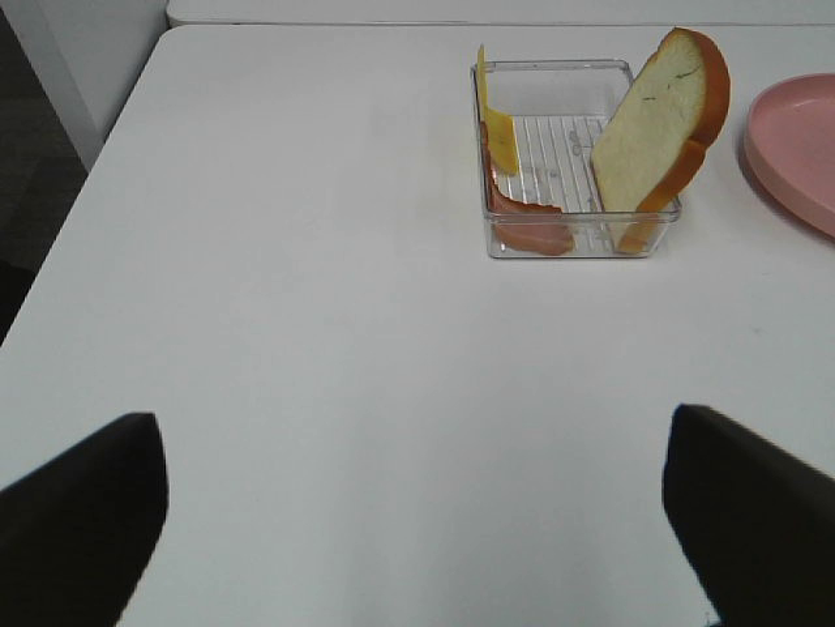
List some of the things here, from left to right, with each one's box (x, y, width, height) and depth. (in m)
clear plastic container: [472, 60, 209, 199], 0.506 m
yellow cheese slice: [476, 46, 42, 129], 0.557 m
bread slice: [591, 27, 140, 226], 0.435 m
pink plate: [744, 74, 91, 162], 0.555 m

